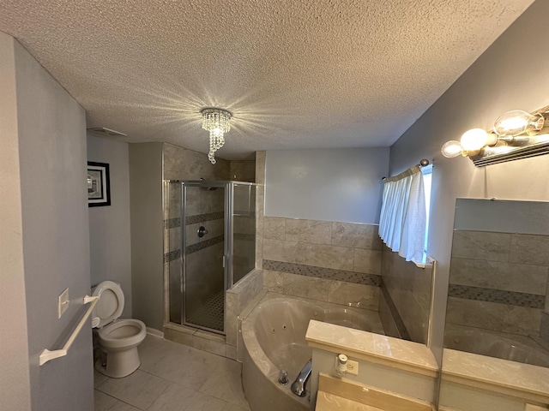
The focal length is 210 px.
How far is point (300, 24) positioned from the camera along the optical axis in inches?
27.2

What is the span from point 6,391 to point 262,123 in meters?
1.86

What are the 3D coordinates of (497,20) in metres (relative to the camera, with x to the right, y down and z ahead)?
(0.69, -0.58, 0.66)

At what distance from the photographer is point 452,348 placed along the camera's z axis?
3.18ft

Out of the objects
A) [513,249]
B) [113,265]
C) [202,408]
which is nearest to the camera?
[513,249]

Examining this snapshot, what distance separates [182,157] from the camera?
2723mm

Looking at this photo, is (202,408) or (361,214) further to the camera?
(361,214)

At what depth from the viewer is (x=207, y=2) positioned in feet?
2.02

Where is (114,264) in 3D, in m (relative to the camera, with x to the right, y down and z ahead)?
(-1.80, 0.66, 2.41)

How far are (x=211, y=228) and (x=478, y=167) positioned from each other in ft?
9.06

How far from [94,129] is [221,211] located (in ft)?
4.66

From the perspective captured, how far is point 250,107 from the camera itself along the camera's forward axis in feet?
4.55

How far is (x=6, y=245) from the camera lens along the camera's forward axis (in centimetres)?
76

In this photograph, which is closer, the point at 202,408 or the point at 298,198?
the point at 202,408

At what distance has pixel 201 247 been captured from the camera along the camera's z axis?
9.75 ft

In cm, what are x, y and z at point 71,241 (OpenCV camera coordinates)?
(-118, 21, 124)

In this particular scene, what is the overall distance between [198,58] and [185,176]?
212 centimetres

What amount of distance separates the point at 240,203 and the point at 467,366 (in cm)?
229

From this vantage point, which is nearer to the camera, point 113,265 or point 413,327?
point 413,327

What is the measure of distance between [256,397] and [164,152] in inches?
99.7

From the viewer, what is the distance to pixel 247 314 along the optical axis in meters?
2.33

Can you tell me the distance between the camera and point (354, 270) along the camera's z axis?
259 cm

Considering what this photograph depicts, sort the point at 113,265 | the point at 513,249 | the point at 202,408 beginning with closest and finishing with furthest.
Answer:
1. the point at 513,249
2. the point at 202,408
3. the point at 113,265
